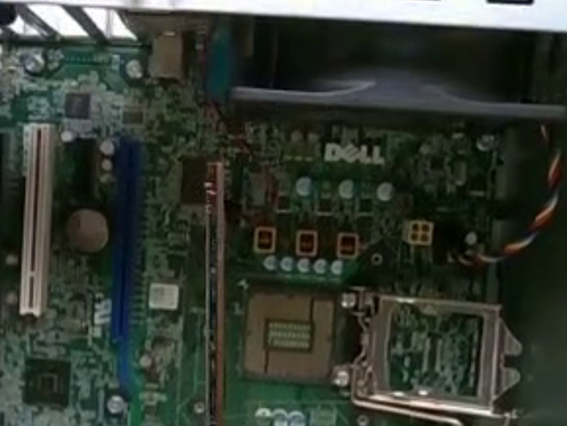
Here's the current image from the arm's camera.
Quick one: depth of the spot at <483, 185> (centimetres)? 36.1 cm
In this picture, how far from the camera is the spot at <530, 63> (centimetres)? 22.3 cm
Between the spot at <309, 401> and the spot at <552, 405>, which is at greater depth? the spot at <309, 401>
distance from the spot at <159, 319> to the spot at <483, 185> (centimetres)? 15.7 cm
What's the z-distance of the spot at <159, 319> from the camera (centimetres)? 35.3 cm
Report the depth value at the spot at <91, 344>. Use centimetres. 35.1 cm
